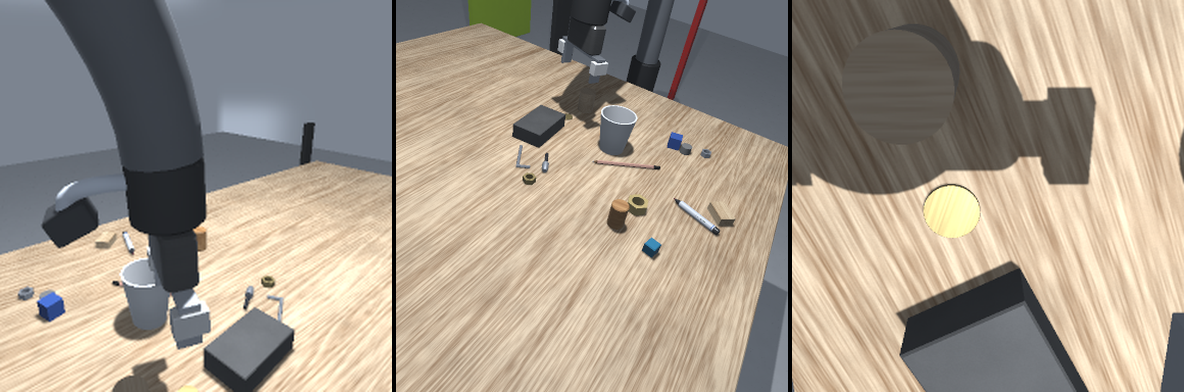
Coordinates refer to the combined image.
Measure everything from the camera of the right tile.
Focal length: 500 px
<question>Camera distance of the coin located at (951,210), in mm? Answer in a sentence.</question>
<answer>The coin located at (951,210) appears at a camera distance of 217 millimeters.</answer>
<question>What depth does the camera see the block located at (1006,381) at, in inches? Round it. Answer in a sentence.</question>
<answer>In this image, the depth of the block located at (1006,381) is roughly 8 inches.</answer>
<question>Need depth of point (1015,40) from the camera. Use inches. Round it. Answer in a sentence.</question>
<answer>Measured from the camera, point (1015,40) is 8 inches away.</answer>
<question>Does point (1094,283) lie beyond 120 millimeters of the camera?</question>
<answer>yes</answer>
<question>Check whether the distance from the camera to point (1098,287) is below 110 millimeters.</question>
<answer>no</answer>
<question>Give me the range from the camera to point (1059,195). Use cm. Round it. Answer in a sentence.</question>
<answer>From the lens, point (1059,195) is about 22 centimeters away.</answer>
